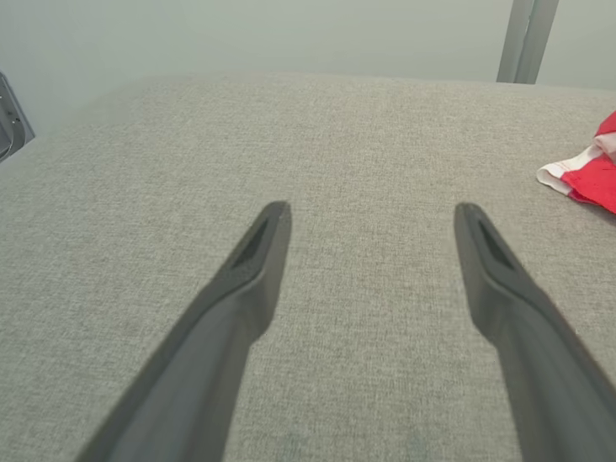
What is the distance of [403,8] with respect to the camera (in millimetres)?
636

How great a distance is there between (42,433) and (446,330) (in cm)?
17.4

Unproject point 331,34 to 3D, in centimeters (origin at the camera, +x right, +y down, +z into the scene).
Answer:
(4.0, -34.2, 68.7)

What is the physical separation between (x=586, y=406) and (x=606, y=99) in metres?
0.41

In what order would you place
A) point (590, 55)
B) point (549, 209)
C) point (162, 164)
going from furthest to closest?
1. point (590, 55)
2. point (162, 164)
3. point (549, 209)

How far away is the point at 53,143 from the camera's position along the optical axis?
1.198 ft

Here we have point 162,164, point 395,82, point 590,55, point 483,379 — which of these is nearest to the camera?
point 483,379

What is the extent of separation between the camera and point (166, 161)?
1.027ft

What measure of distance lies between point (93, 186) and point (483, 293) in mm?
287

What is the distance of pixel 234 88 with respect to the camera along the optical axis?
1.356 feet

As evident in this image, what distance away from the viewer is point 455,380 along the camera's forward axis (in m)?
0.17

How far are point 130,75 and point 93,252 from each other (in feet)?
2.24

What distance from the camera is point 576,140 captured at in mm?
291

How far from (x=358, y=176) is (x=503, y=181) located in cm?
9.7

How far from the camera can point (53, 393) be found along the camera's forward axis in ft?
0.63

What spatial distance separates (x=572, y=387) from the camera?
60mm

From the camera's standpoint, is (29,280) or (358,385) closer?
(358,385)

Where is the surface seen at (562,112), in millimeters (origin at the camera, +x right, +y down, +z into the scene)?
(224, -104, 331)

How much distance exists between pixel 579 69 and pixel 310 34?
1.567ft

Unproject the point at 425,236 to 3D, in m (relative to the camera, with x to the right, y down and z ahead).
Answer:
(0.067, 0.003, 0.229)

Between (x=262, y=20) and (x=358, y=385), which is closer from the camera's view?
(x=358, y=385)

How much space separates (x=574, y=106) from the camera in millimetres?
339

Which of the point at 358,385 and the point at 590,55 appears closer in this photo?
the point at 358,385
